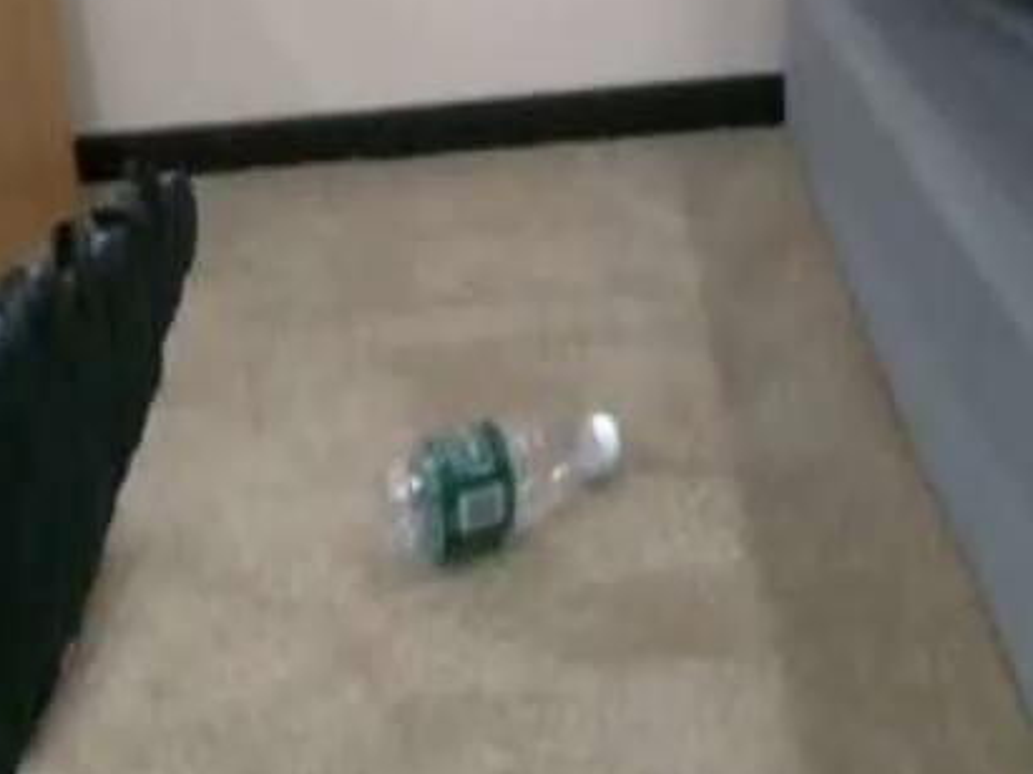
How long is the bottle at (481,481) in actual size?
176mm
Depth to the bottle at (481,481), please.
828mm
